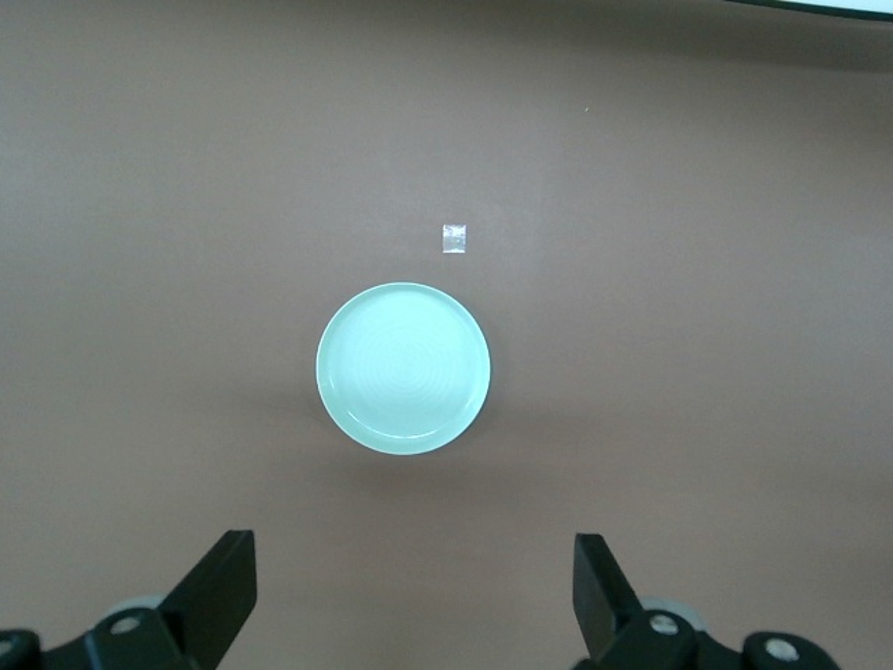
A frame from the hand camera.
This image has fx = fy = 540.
In the real world, how wide is the green plate? A rough figure will do.
183 mm
distance the green plate seen at x=401, y=356 and the small pale scrap seen at x=454, y=233
A rough figure will do.
144 mm
